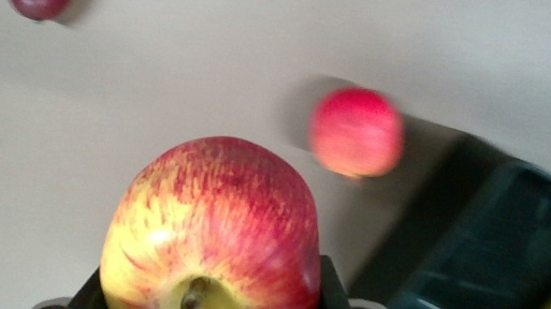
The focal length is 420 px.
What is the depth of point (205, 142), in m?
0.135
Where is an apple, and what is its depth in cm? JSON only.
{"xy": [215, 259], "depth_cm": 11.0}
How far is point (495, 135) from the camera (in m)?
0.390
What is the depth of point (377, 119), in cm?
33.4
